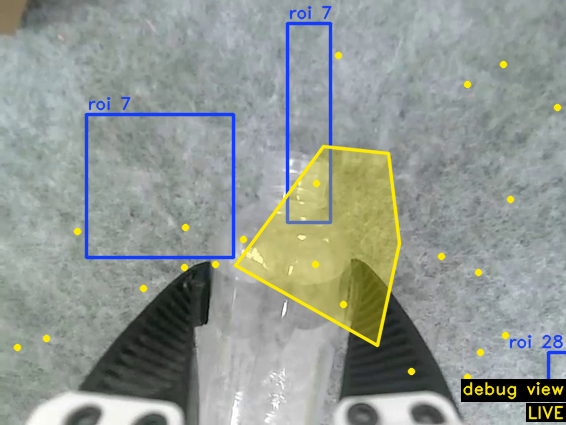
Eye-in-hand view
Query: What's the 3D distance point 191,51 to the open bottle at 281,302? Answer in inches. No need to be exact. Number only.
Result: 3
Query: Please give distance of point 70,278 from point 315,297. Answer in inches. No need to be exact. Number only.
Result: 3
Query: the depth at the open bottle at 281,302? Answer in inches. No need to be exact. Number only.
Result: 5
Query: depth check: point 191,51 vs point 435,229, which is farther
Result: point 435,229
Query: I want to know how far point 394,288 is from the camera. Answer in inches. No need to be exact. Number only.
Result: 6
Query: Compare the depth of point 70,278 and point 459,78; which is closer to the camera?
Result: point 459,78
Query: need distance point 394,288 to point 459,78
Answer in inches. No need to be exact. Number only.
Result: 3
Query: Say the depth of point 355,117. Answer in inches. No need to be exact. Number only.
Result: 5
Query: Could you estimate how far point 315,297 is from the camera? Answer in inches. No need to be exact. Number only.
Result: 5
